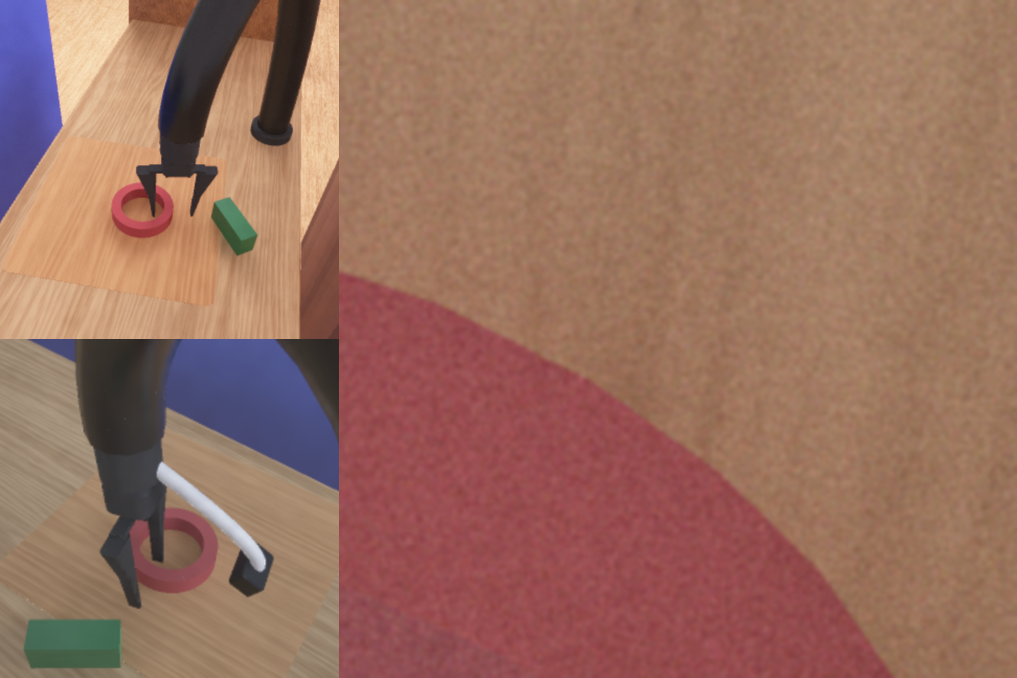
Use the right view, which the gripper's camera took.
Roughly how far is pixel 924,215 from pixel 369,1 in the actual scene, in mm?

30 millimeters

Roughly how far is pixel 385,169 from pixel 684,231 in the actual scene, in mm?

16 millimeters

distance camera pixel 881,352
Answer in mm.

92 millimeters

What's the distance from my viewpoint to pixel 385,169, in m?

0.090 meters

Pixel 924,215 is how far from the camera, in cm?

8.8 centimeters

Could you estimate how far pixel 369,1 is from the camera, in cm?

8.6 centimeters

